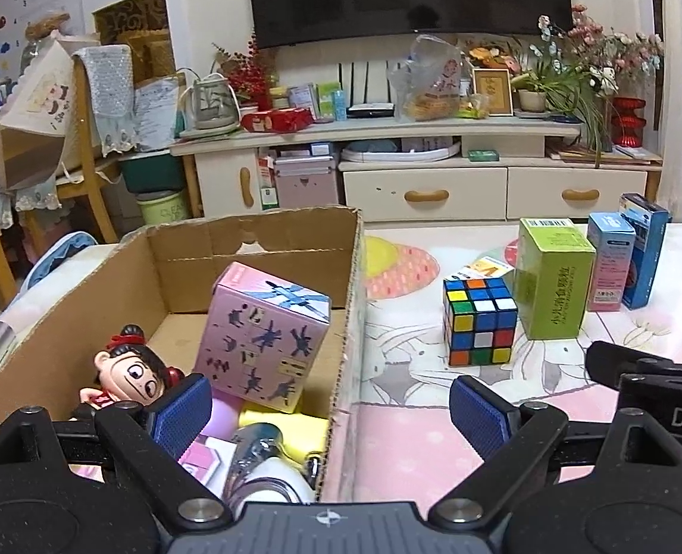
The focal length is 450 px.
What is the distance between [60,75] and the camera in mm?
1154

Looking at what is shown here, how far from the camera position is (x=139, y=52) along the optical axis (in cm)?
154.3

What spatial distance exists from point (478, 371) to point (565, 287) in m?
0.096

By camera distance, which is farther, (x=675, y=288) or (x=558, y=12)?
(x=558, y=12)

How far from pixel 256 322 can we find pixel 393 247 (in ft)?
1.016

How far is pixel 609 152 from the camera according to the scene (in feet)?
4.153

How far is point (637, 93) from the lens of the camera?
50.38 inches

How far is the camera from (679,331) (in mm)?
314

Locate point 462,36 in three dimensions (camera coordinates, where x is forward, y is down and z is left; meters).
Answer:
(1.365, -0.854, -0.432)

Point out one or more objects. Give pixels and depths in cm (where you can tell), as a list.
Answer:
- cardboard box (250, 254)
- pink box (262, 342): 24.3 cm
- doll (134, 367): 27.0 cm

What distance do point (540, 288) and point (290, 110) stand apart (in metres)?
1.151

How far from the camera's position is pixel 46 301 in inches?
18.37

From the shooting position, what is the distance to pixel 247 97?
1.470m

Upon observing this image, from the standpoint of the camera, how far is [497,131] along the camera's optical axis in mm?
1248

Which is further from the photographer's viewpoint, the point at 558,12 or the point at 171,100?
the point at 171,100

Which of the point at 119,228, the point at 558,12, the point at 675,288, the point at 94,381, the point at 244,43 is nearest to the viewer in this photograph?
the point at 94,381

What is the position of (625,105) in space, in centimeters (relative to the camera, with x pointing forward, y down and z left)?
(128.1, -62.4, -104.1)

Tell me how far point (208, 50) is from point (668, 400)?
69.61 inches
